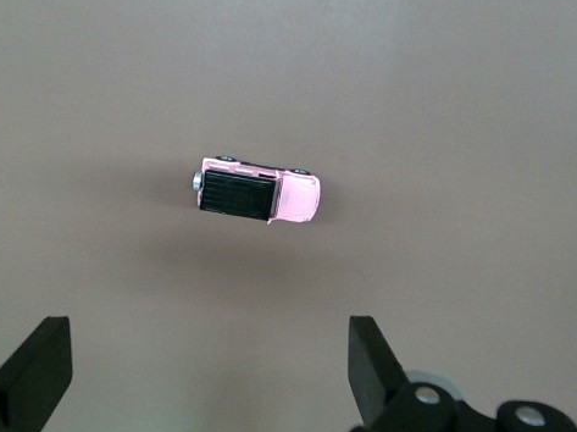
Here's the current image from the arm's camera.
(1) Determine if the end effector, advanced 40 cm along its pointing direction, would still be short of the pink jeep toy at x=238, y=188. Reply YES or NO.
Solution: NO
